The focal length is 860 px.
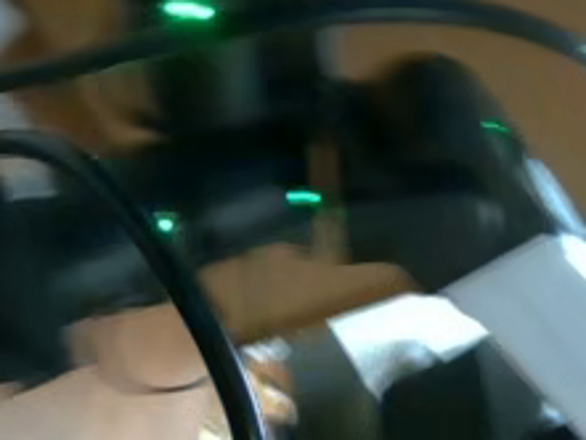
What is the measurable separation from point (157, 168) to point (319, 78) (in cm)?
6.5

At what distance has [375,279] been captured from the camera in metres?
1.045

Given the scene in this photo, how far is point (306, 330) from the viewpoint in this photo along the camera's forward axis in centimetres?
109.9

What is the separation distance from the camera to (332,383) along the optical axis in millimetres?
2925

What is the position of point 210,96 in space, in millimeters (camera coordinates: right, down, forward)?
(-28, -41, 286)

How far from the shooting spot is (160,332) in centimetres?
92.7

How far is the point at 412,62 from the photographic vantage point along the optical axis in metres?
0.338

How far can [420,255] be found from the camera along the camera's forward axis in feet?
1.005

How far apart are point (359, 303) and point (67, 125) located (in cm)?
41.2

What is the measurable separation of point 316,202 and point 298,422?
2679mm

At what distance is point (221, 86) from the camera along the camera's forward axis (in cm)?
28.4

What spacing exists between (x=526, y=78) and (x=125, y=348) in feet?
1.655

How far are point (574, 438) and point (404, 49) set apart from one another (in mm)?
543

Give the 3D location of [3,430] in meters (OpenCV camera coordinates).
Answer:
(-0.218, 0.159, 0.643)

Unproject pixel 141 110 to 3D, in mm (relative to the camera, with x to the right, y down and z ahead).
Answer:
(-52, -37, 292)

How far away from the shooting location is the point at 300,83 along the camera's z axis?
29.2 centimetres

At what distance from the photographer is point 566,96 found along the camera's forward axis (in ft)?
3.055

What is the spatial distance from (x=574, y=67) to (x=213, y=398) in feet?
1.762
